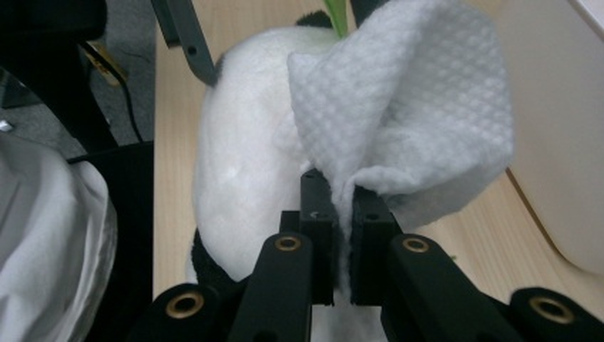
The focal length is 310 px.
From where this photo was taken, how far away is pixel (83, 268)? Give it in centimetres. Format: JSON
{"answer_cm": 32.7}
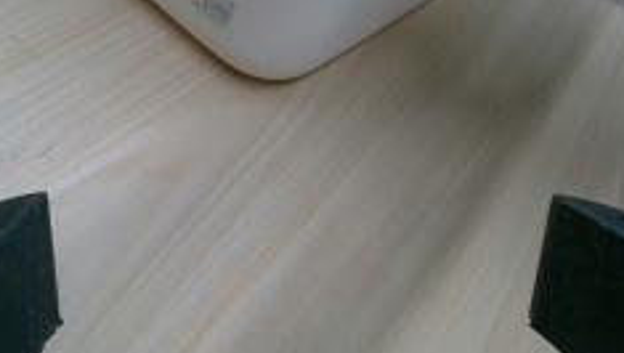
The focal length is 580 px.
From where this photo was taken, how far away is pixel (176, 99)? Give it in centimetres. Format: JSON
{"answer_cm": 24.5}
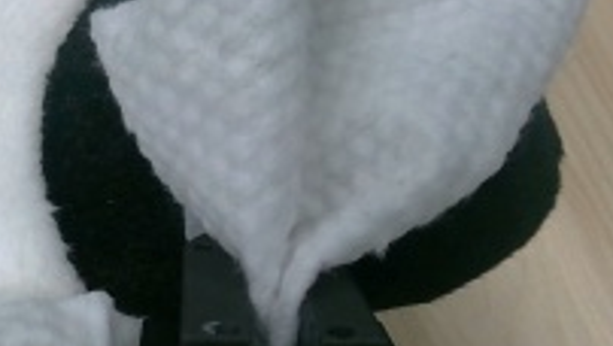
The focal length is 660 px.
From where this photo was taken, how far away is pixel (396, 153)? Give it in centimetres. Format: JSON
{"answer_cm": 9.3}
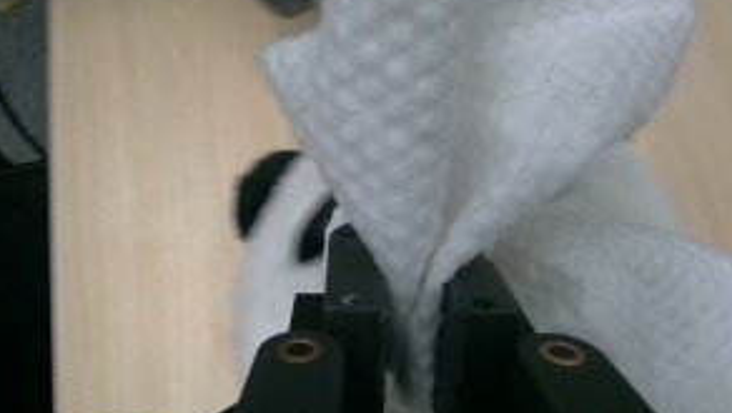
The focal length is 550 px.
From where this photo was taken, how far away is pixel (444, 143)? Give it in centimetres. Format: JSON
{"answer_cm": 8.1}
